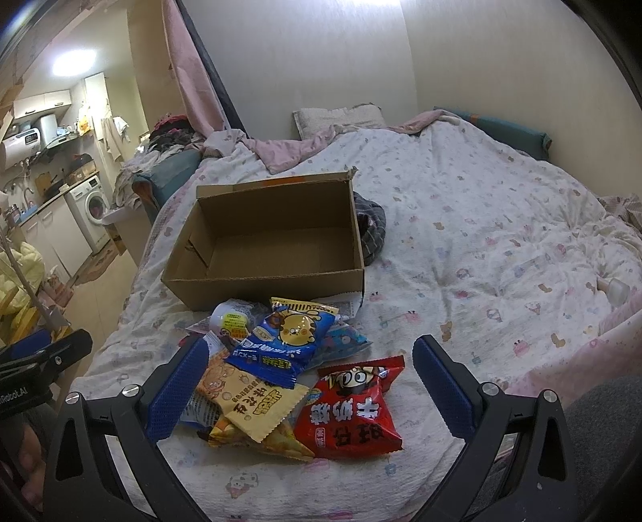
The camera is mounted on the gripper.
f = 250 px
The Euclidean distance from the yellow packet near (249, 402) to the empty open cardboard box near (273, 241) measures 333 millimetres.
Along the camera's viewing axis, the red packet near (351, 410) is 173 millimetres out.
In camera coordinates, the printed white quilt near (482, 249) has a depth of 362 millimetres.
Taking depth into account, the red packet near (351, 410) and the printed white quilt near (482, 249) are 361 millimetres apart.
The estimated depth of the yellow packet near (249, 402) from the camera is 165 millimetres.
Measured from the camera, the farther of pixel (406, 397) and pixel (484, 214) is pixel (484, 214).
